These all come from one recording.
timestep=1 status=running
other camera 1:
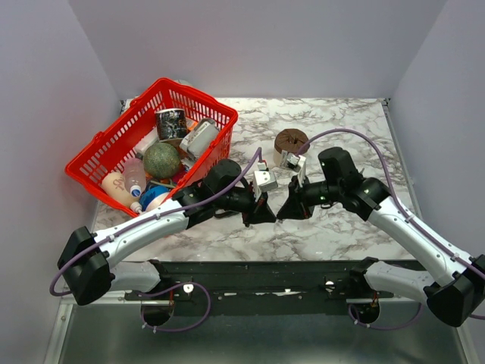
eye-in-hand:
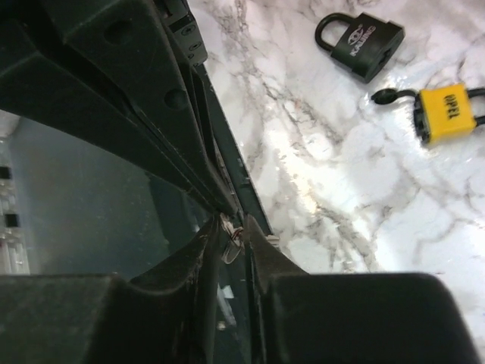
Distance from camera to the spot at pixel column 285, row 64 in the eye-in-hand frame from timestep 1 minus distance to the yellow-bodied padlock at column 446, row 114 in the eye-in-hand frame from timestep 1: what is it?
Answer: 108 mm.
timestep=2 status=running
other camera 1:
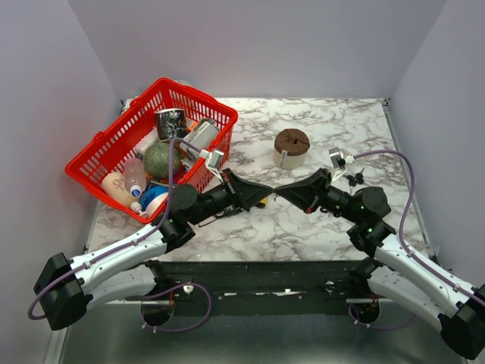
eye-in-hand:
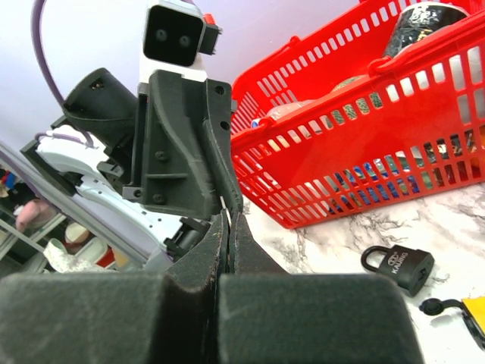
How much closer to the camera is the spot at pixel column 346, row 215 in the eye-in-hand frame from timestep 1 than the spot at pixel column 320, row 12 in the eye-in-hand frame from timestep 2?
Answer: 371 mm.
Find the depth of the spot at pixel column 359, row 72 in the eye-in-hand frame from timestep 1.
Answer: 295 mm.
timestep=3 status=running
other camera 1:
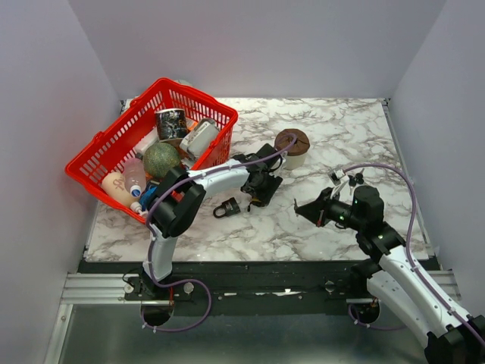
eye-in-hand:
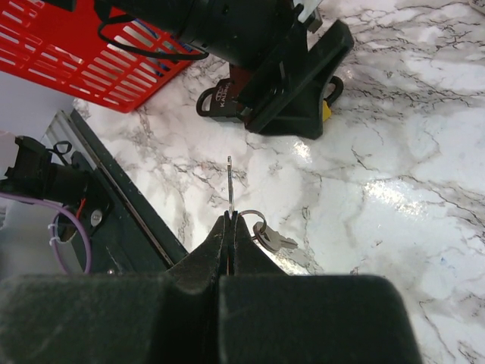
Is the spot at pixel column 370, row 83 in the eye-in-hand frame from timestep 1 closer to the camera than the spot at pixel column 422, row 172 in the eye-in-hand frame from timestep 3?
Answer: No.
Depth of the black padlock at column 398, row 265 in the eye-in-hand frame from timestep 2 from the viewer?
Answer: 372 mm.
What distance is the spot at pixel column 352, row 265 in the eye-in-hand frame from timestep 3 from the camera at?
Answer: 250 mm.
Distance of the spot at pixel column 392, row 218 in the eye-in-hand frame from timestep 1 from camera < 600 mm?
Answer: Yes.
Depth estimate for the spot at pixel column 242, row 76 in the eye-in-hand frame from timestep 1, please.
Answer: 389 mm.
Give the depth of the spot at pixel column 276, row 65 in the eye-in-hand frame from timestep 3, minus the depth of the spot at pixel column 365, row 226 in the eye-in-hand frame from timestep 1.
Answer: -96 mm.
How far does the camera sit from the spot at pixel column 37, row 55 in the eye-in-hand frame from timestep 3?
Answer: 363 mm.
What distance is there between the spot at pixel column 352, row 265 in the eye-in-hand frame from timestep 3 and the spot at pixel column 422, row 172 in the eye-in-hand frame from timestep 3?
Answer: 95 mm.
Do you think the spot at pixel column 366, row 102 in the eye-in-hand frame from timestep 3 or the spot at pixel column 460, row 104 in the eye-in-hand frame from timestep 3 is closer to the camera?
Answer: The spot at pixel column 460, row 104 in the eye-in-hand frame from timestep 3.
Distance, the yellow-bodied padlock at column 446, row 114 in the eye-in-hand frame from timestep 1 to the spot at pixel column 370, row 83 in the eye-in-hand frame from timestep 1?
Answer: 86 mm.
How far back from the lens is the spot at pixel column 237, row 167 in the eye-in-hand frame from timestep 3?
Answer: 349 mm.
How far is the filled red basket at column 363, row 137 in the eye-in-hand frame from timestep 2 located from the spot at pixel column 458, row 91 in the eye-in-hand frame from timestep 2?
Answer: 108 mm.
